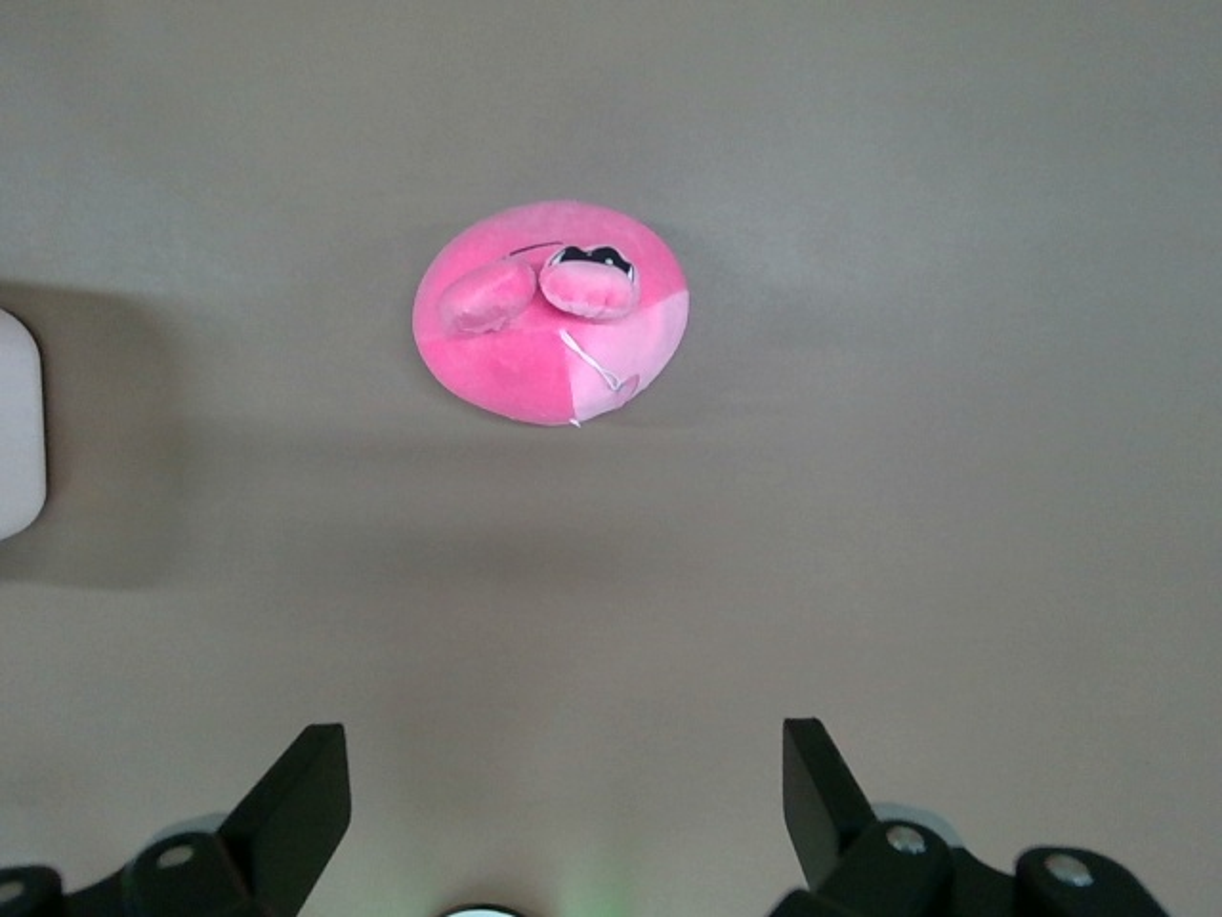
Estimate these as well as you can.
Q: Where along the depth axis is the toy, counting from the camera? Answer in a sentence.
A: It's 17.1 inches away.
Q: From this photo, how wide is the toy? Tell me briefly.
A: Roughly 6.7 inches.
